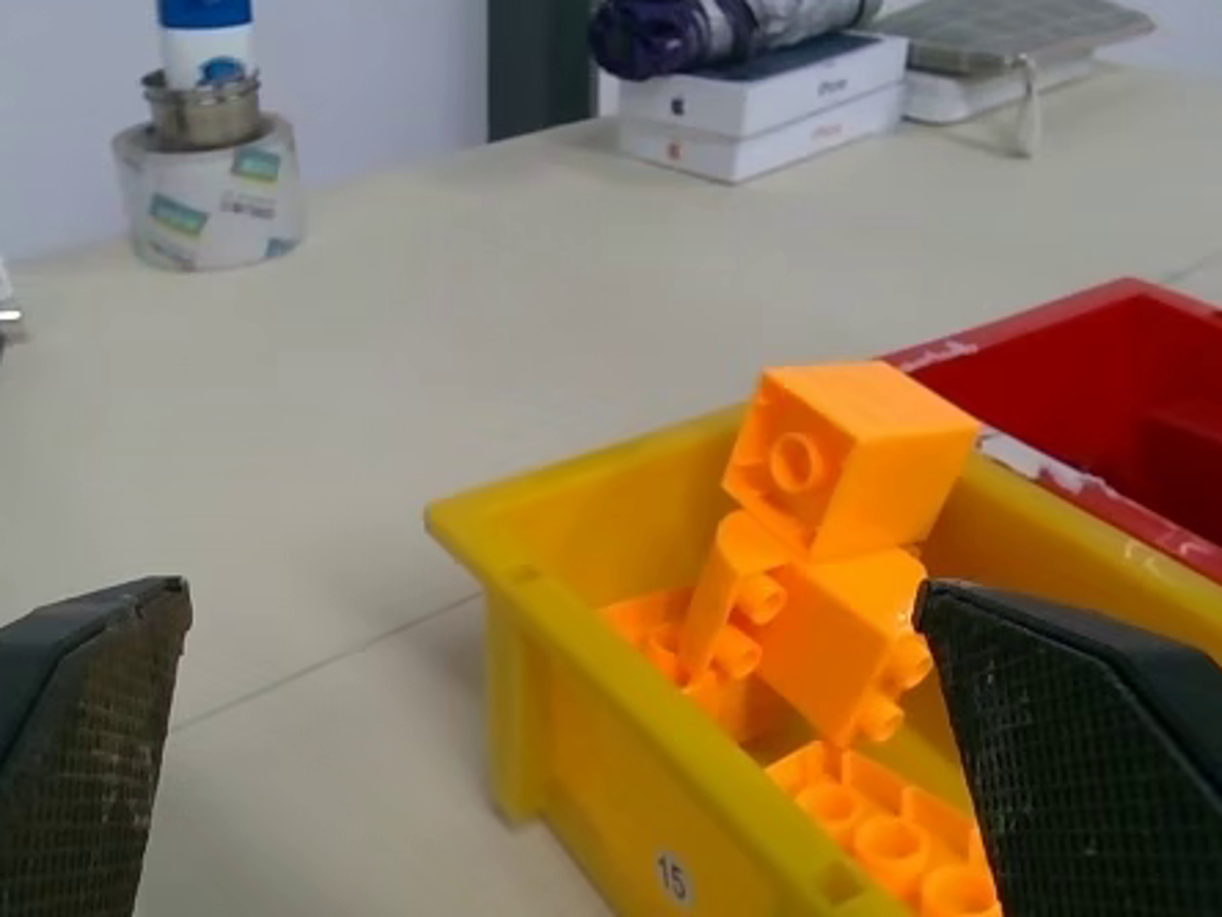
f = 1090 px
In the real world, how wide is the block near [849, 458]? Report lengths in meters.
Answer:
Around 0.048 m, I'd say.
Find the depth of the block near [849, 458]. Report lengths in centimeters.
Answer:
Approximately 21.7 cm.
